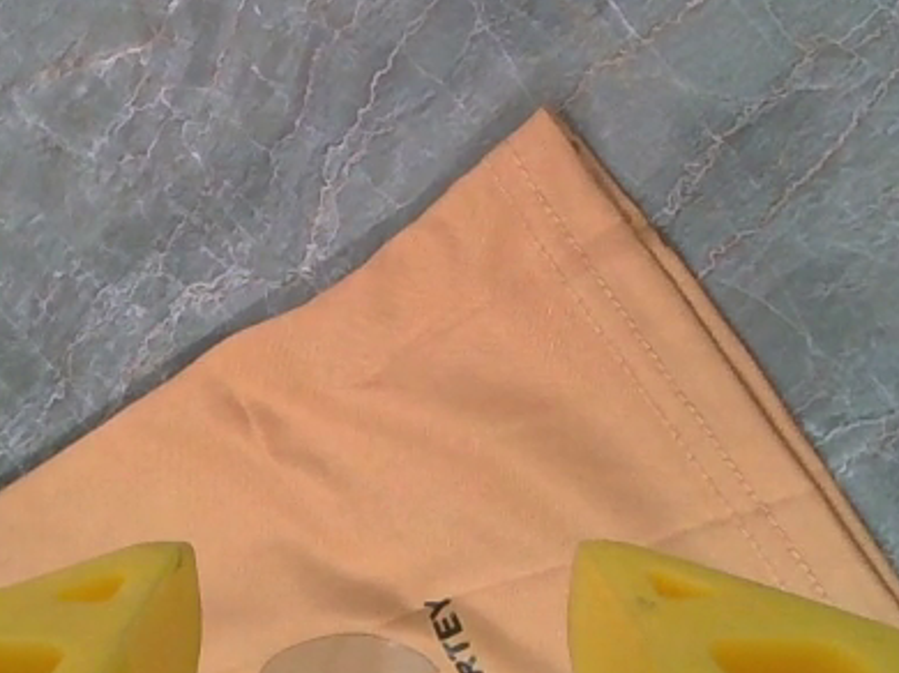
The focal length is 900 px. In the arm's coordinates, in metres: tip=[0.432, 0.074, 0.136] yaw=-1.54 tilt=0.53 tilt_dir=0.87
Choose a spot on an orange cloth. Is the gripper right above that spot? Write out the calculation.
Orange cloth: at (522, 388)
Spot straight below the gripper: (593, 352)
Gap right in the picture ≈ -0.015 m
Gap up in the picture ≈ -0.010 m
Picture right, in the arm's axes = (cos(yaw), sin(yaw)) = (cos(-1.54), sin(-1.54)) = (0.031, -1.000)
Picture up, in the arm's axes = (-sin(yaw), cos(yaw)) = (1.000, 0.031)
Move = gap right × picture right + gap up × picture up = -0.015 × (0.031, -1.000) + (-0.010) × (1.000, 0.031) = (-0.010, 0.015) m
Goal = tip + move = (0.432, 0.074) + (-0.010, 0.015) = (0.422, 0.089) m
Distance to move = √((-0.010)² + 0.015²) = 0.018 m
Lined up (within 0.02 m)? 0.018 < 0.02, so yes
